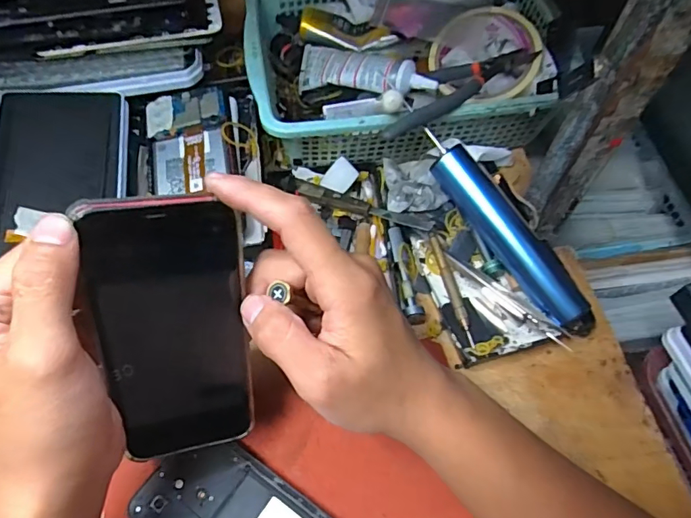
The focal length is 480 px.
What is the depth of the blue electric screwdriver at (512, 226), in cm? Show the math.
Edge pixels: (425, 130), (590, 332)
Physical size parallel to the image plane ≈ 19.4 cm
Size in pixels = √((590 − 425)² + (332 − 130)²) = 261 px
Depth = focal length × physical size ÷ size in pixels = 480 × 19.4 ÷ 261 = 35.7 cm
